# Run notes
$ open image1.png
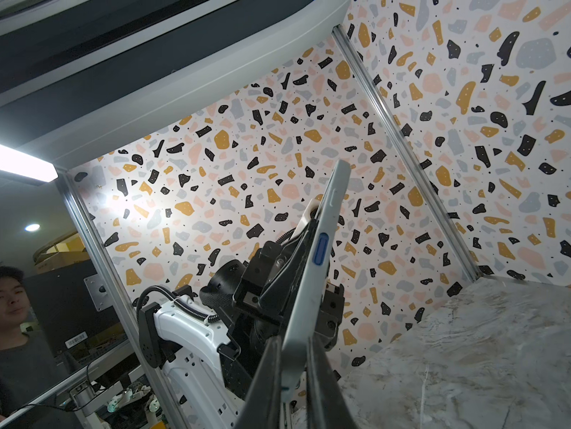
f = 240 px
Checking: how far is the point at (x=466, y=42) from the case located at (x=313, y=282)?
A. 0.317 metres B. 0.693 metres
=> B.
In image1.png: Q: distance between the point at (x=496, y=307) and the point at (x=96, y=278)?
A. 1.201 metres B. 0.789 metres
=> A.
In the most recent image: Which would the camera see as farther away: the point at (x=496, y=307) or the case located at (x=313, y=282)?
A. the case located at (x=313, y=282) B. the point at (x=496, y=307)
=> B.
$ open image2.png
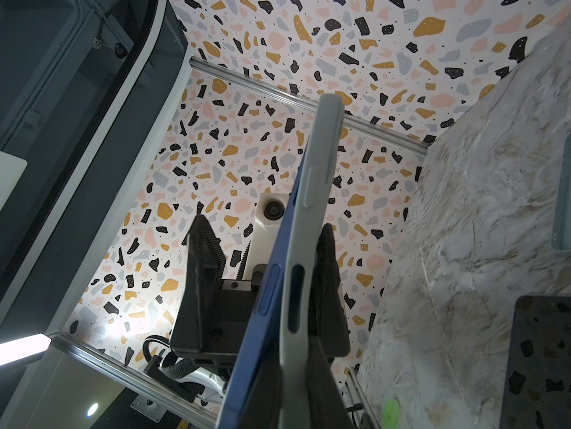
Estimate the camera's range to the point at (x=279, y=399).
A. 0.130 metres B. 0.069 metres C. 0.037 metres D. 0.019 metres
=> B.
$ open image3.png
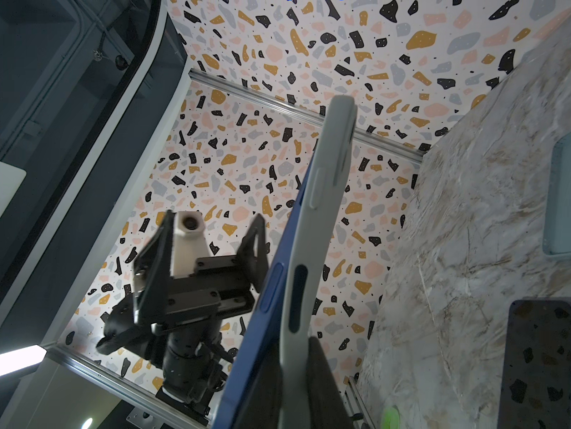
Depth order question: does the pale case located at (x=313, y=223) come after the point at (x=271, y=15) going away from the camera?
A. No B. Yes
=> A.
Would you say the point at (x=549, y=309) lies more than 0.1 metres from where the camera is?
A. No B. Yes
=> B.
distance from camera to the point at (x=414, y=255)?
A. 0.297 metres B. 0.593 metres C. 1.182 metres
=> B.
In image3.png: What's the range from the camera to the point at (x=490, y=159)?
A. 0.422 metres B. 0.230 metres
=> A.
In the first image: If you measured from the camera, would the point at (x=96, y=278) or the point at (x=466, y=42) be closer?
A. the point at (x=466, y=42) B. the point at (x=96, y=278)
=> A.
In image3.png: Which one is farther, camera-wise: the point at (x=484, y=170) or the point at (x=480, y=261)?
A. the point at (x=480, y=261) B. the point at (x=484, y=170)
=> B.
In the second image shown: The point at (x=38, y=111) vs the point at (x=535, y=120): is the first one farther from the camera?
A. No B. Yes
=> B.
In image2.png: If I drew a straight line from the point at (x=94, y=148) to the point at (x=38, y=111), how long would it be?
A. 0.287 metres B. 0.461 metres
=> B.
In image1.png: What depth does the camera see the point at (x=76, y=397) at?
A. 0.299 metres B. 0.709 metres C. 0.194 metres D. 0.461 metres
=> B.
